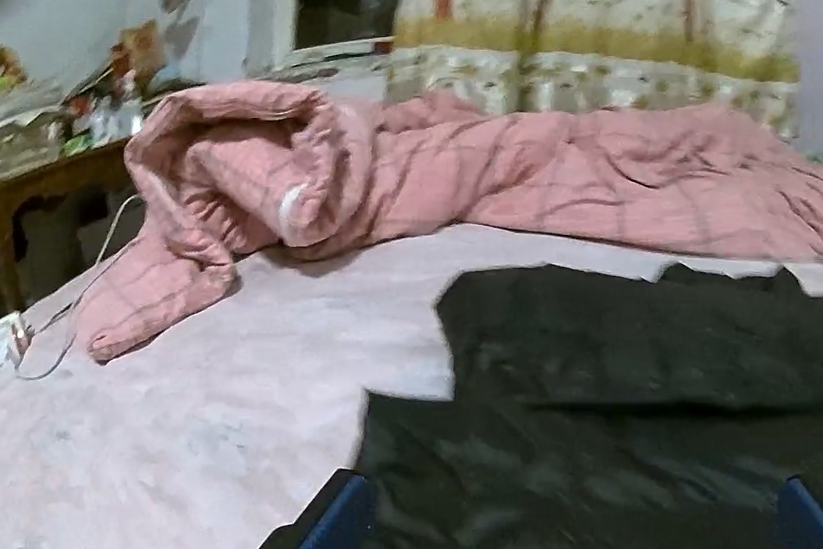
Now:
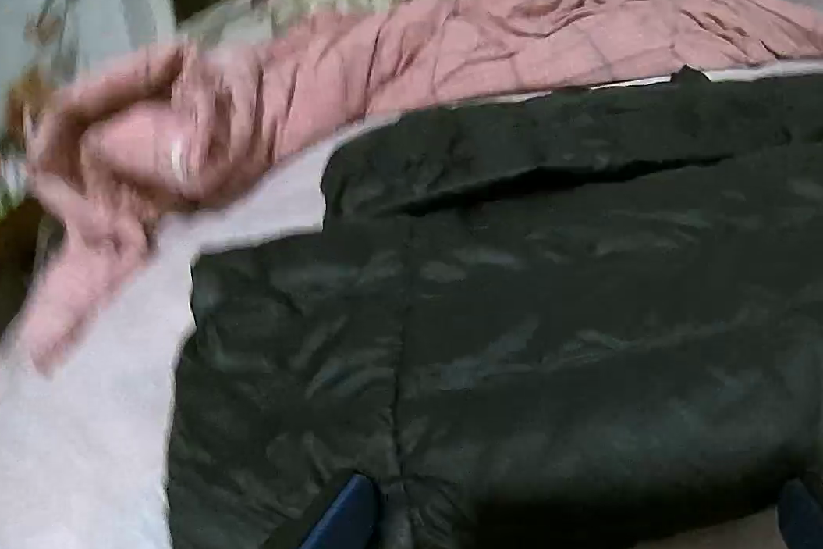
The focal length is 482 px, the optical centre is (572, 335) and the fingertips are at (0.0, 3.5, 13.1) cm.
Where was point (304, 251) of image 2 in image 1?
[467, 427]
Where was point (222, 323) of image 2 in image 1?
[392, 484]
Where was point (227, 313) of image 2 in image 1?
[397, 475]
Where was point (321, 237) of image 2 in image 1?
[482, 416]
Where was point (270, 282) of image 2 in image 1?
[434, 450]
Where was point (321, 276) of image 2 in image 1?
[484, 457]
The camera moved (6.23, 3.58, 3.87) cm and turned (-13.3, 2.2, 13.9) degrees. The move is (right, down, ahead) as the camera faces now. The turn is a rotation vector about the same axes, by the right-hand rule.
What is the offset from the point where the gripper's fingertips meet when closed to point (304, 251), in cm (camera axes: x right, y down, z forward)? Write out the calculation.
Same point in image 1: (467, 427)
Lens distortion: too large to triangulate
Estimated depth: about 16.2 cm
Right of the camera: about -10.3 cm
Down from the camera: about -3.2 cm
From the fingertips = (right, down, depth) - fingertips = (-10.3, -3.2, 16.2) - (0.0, 3.5, 13.1) = (-10.3, -6.7, 3.1) cm
Between the fingers? no
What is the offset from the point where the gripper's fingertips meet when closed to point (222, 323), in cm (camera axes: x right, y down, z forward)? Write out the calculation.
Same point in image 1: (392, 484)
Lens distortion: too large to triangulate
Estimated depth: about 14.1 cm
Right of the camera: about -12.7 cm
Down from the camera: about -0.4 cm
From the fingertips = (right, down, depth) - fingertips = (-12.7, -0.4, 14.1) - (0.0, 3.5, 13.1) = (-12.7, -3.9, 1.0) cm
Between the fingers? no
